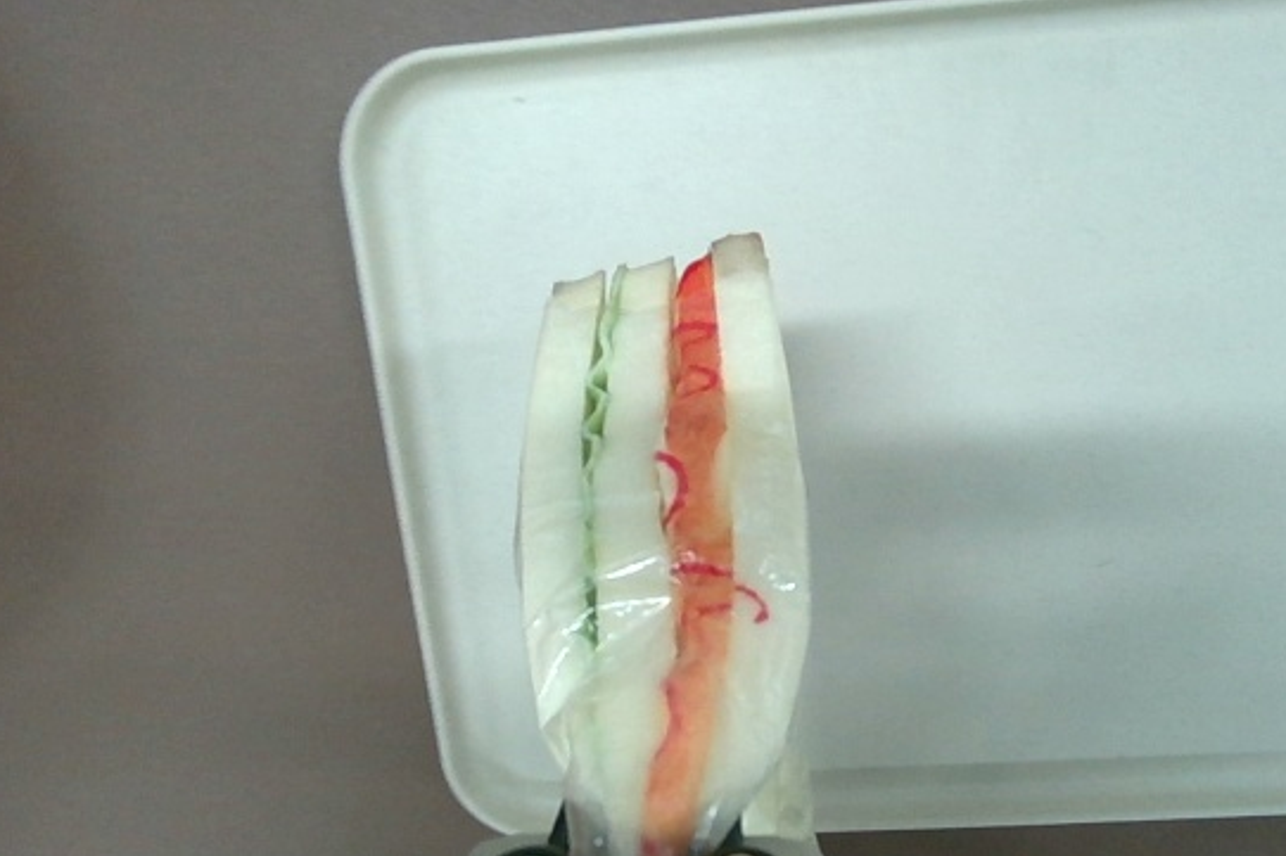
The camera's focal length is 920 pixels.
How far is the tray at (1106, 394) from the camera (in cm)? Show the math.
Actual span ≈ 27.1 cm
Edges: (911, 3), (941, 825)
Span in the image = √((941 − 911)² + (825 − 3)²) = 823 px
Depth = focal length × actual span ÷ span in the image = 920 × 27.1 ÷ 823 = 30.3 cm
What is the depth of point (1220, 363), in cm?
28.8
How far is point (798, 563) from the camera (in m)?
0.138
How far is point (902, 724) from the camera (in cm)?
32.3
